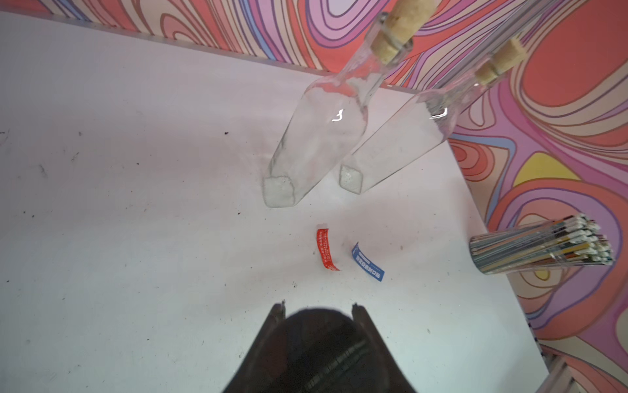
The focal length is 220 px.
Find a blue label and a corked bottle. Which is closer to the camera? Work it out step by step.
Blue label: pixel (367, 265), depth: about 37.3 cm
Corked bottle: pixel (325, 128), depth: about 19.1 cm
Comparison: 19.1 < 37.3
Closer to the camera: corked bottle
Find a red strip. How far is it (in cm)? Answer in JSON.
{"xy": [321, 235], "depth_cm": 35.5}
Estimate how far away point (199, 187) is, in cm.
30.5
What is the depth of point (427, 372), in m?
0.36
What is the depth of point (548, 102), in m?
0.51
